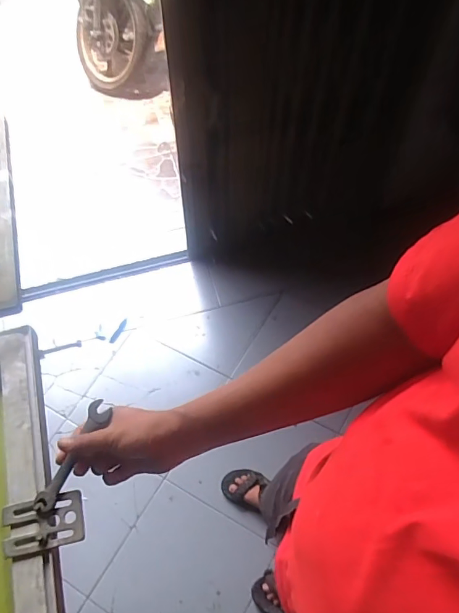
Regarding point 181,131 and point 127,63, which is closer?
point 181,131

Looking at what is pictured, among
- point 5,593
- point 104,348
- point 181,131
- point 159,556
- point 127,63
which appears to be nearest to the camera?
point 5,593

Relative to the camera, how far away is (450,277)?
326 millimetres

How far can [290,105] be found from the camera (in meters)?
1.52

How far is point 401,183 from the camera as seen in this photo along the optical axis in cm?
192.5

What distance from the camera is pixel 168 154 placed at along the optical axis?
85.91 inches

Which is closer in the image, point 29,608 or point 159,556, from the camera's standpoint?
point 29,608

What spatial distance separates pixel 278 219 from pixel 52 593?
5.581 feet

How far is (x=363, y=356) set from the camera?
0.40 meters

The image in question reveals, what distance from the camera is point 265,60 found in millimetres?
1331

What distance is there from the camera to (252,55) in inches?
50.55

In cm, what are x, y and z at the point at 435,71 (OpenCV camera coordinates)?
(61.1, -67.7, 155.1)

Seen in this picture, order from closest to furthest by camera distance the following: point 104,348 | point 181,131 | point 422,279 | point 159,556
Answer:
point 422,279
point 159,556
point 181,131
point 104,348

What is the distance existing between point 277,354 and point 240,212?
1454 millimetres

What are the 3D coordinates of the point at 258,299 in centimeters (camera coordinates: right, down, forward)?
(10.2, -1.1, 170.3)

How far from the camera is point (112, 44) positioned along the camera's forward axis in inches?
99.04

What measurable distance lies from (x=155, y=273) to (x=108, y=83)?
1.38 m

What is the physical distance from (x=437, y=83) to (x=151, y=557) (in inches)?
66.31

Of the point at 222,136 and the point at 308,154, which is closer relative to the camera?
the point at 222,136

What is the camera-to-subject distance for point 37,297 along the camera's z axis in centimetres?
170.6

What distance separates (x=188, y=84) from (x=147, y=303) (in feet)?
2.29

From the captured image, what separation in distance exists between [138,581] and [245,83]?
1420mm

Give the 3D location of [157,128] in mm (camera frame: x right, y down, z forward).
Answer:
(-362, -835, 2384)
